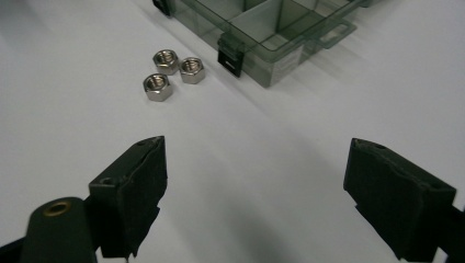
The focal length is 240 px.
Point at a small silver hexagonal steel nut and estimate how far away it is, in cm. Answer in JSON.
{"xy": [157, 86], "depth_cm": 20.6}
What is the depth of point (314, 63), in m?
0.220
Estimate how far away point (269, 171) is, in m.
0.165
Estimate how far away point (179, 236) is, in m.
0.145
